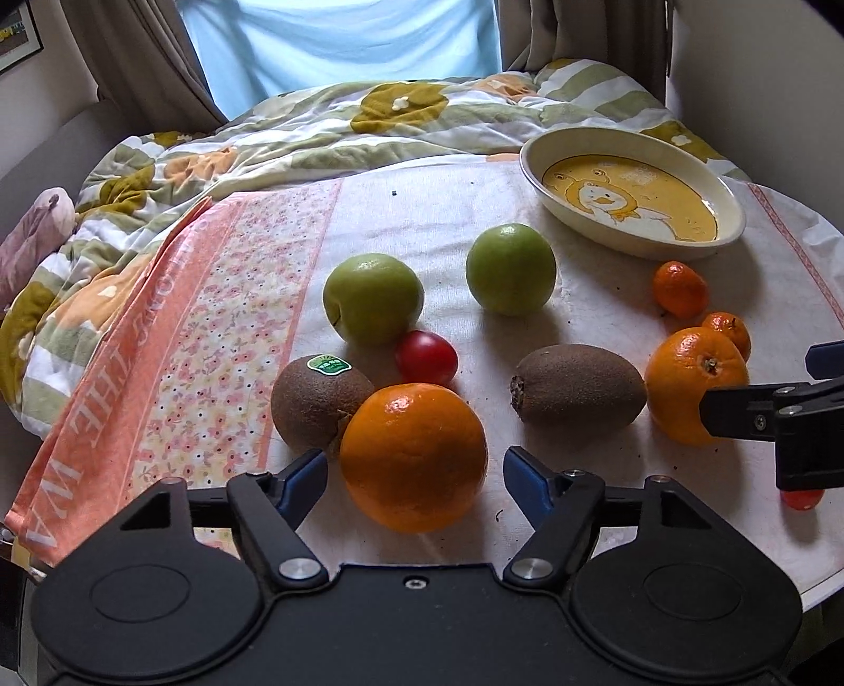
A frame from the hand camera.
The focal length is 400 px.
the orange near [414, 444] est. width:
0.05 meters
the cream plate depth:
0.21 meters
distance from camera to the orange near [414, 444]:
0.13 meters
